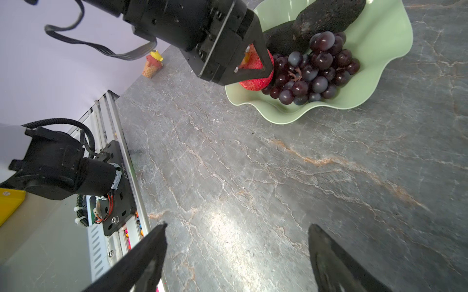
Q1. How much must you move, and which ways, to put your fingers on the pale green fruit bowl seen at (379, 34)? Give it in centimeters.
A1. 17.4 right, 10.5 up and 16.5 forward

